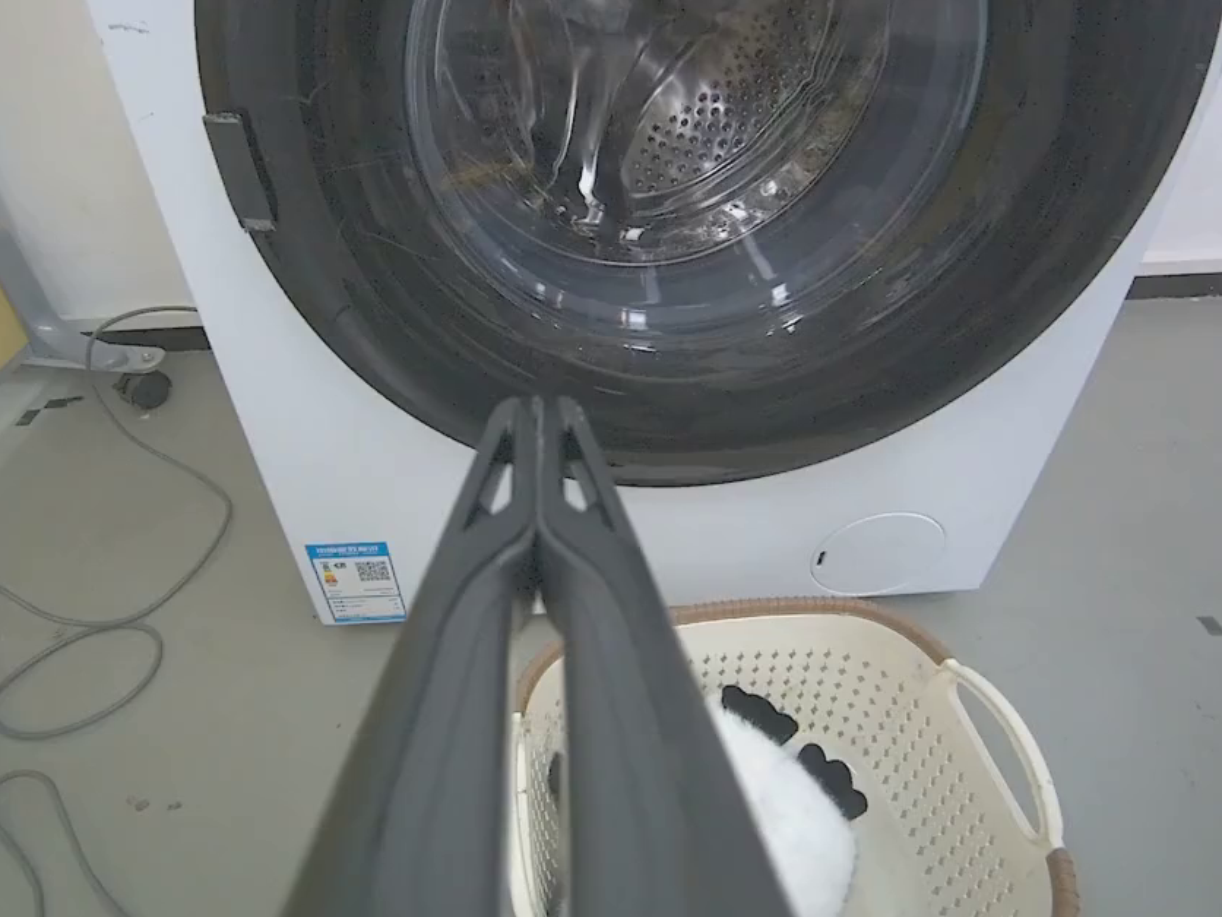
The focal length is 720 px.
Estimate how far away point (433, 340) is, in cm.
44.4
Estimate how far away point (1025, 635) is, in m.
0.650
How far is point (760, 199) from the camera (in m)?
0.465
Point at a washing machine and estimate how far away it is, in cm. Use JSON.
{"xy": [684, 144], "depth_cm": 45.0}
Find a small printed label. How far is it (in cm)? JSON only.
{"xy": [354, 568], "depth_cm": 61.8}
